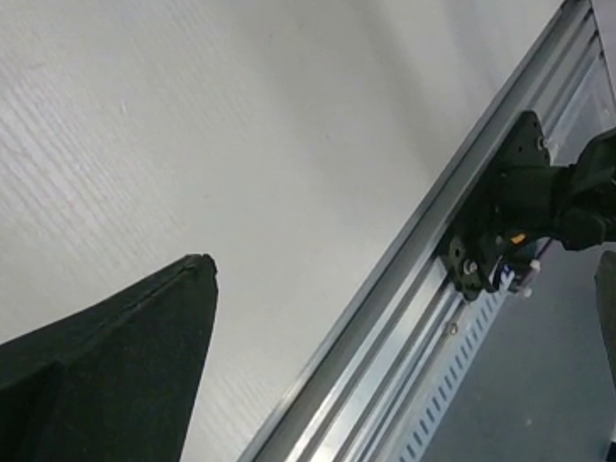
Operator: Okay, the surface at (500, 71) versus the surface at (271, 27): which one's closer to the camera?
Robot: surface at (271, 27)
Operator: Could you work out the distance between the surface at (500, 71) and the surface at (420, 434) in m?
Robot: 0.327
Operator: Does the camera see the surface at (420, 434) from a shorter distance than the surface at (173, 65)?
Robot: no
